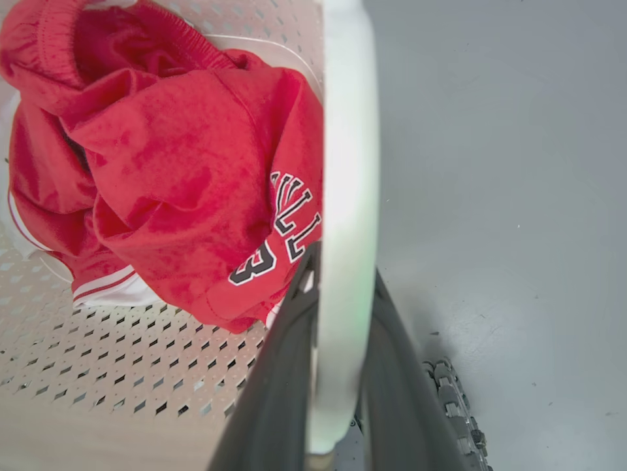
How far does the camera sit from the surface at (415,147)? 42.5 centimeters
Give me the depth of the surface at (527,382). 42.3 centimeters
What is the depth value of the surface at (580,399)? 40.8 centimeters
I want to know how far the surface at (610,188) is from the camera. 37.1 centimeters
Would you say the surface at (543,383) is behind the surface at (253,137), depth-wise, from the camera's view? Yes
